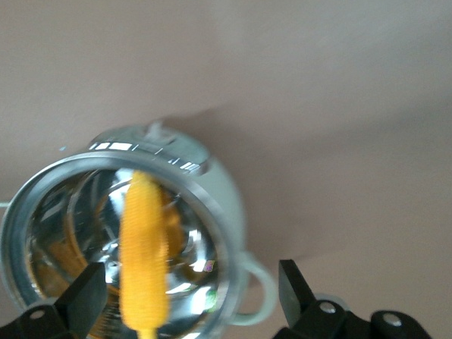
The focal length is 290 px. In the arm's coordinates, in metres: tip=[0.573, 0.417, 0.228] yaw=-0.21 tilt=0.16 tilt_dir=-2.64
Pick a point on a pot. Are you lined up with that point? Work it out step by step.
Pot: at (212, 202)
Going straight down, the gripper lands at: (212, 203)
Gap right in the image ≈ 0.000 m
Gap up in the image ≈ 0.001 m
Image right, in the arm's axes = (cos(yaw), sin(yaw)) = (cos(-0.21), sin(-0.21)) = (0.978, -0.208)
Image up, in the arm's axes = (-sin(yaw), cos(yaw)) = (0.208, 0.978)
Move = gap right × image right + gap up × image up = 0.000 × (0.978, -0.208) + 0.001 × (0.208, 0.978) = (0.000, 0.001) m
Target = tip + move = (0.573, 0.417) + (0.000, 0.001) = (0.573, 0.418) m
Length of the move = √(0.000² + 0.001²) = 0.001 m
Lined up (within 0.02 m)? 0.001 < 0.02, so yes
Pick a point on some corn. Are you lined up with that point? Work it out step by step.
Corn: at (143, 255)
Going straight down, the gripper lands at: (212, 203)
Gap right in the image ≈ -0.075 m
Gap up in the image ≈ -0.067 m
Image right, in the arm's axes = (cos(yaw), sin(yaw)) = (cos(-0.21), sin(-0.21)) = (0.978, -0.208)
Image up, in the arm's axes = (-sin(yaw), cos(yaw)) = (0.208, 0.978)
Move = gap right × image right + gap up × image up = -0.075 × (0.978, -0.208) + (-0.067) × (0.208, 0.978) = (-0.087, -0.050) m
Target = tip + move = (0.573, 0.417) + (-0.087, -0.050) = (0.486, 0.367) m
Length of the move = √((-0.087)² + (-0.050)²) = 0.100 m
Lined up (within 0.02 m)? 0.100 ≥ 0.02, so no
